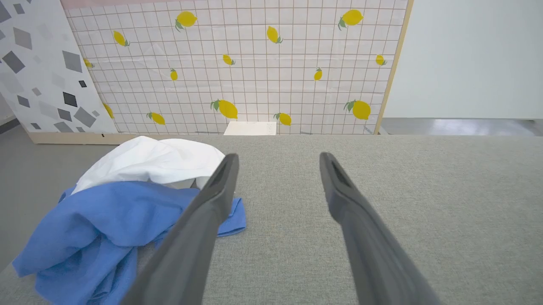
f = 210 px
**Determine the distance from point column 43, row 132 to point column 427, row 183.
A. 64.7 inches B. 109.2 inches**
A

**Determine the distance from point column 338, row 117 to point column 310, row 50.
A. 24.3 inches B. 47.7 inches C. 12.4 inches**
C

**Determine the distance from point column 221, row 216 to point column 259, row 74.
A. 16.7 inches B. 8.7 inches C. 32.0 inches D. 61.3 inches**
C

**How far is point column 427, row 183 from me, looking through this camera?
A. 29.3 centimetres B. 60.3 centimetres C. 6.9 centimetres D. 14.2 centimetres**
A

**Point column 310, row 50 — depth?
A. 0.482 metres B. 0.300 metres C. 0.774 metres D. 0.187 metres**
C

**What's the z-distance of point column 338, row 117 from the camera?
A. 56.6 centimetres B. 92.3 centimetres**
B

